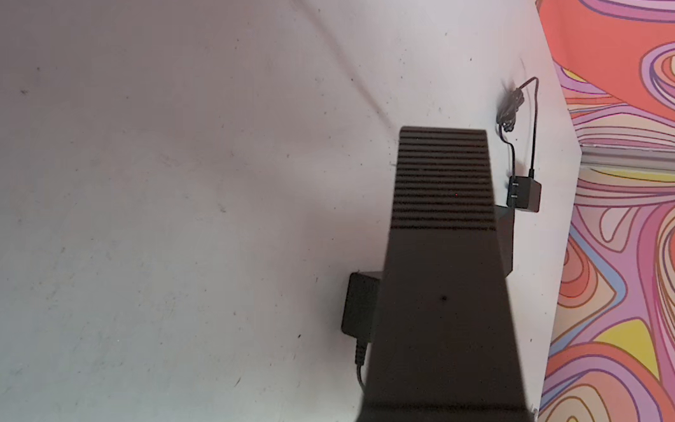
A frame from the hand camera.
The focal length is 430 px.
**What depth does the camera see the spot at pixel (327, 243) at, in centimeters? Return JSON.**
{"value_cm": 25.3}

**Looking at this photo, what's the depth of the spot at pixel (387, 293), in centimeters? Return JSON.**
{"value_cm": 8.0}

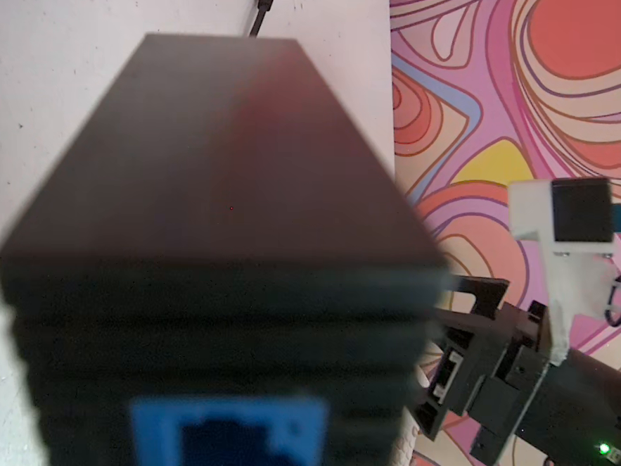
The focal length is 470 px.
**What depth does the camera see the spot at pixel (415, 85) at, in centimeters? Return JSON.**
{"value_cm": 79.3}

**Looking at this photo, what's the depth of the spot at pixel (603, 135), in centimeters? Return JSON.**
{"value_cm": 69.2}

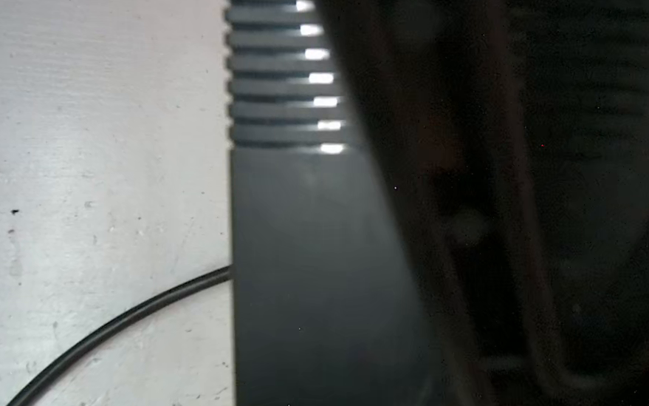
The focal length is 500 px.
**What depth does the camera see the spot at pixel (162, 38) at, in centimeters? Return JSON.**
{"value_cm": 26.3}

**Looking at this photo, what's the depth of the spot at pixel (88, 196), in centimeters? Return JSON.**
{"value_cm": 25.3}

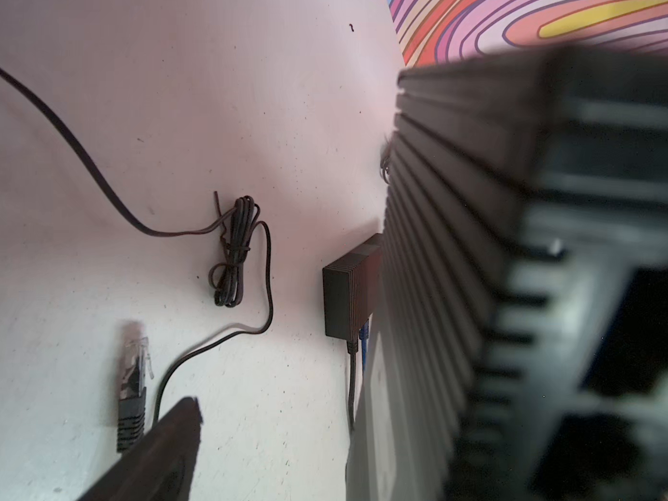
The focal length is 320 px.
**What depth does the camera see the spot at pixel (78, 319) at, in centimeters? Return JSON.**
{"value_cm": 13.4}

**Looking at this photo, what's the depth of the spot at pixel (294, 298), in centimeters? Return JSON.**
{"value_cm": 27.2}

